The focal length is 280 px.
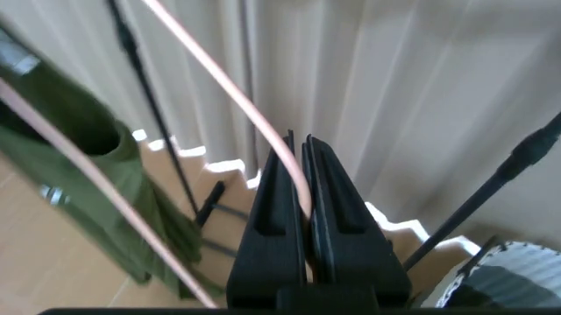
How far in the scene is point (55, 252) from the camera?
107.6 centimetres

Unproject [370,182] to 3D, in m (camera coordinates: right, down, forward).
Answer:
(0.323, 0.084, 1.028)

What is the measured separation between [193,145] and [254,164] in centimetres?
27.1

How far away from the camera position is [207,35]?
2.300 feet

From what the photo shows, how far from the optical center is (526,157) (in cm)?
40.8

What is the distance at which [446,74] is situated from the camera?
61.6 cm

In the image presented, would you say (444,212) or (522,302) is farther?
(444,212)

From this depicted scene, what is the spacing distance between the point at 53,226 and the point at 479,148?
1.535 metres

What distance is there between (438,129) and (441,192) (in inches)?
11.85

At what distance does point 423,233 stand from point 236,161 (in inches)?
31.15

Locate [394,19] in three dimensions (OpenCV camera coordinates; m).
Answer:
(0.232, -0.285, 0.576)

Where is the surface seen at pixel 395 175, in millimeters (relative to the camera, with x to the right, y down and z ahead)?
(380, 53, 942)

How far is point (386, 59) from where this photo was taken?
0.653 metres

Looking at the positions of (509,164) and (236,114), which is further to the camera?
(236,114)

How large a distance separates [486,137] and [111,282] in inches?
50.20

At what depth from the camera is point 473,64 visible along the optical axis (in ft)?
1.908

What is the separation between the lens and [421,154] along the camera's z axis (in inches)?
32.76

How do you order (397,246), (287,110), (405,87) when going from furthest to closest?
(397,246)
(287,110)
(405,87)

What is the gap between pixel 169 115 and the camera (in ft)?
3.371

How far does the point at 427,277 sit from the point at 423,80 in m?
0.746

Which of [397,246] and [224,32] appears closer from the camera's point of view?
[224,32]

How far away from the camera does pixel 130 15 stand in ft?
2.387

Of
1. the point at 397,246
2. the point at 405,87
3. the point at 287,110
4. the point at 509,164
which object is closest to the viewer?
the point at 509,164
